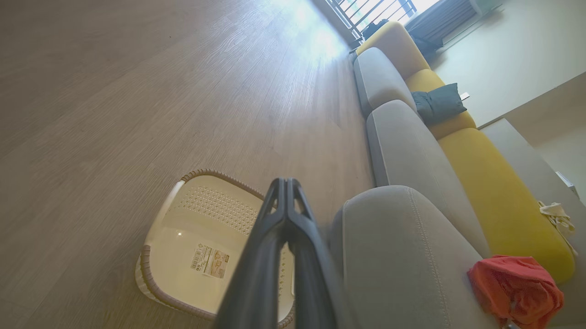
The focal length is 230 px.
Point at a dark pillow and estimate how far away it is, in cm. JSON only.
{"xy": [439, 103], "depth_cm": 182.1}
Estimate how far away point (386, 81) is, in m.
1.81
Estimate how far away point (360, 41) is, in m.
3.14
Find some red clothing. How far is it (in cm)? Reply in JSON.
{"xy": [515, 288], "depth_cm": 45.4}
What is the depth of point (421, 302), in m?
0.44
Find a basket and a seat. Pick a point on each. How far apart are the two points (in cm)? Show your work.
Basket: at (183, 228), depth ≈ 47.5 cm
Seat: at (403, 256), depth ≈ 51.9 cm
Difference in the image plane ≈ 49.6 cm
Depth difference = 51.9 − 47.5 = 4.4 cm
Distance = √(difference in the image plane² + depth difference²) = √(49.6² + 4.4²) = 49.8 cm
